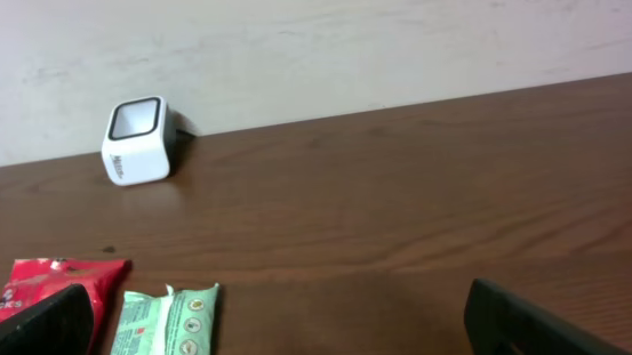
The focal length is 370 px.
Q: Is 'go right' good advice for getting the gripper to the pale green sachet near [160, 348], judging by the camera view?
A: No.
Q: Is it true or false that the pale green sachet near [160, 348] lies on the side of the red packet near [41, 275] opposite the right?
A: False.
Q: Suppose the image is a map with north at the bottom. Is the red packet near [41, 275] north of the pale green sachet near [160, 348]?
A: No.
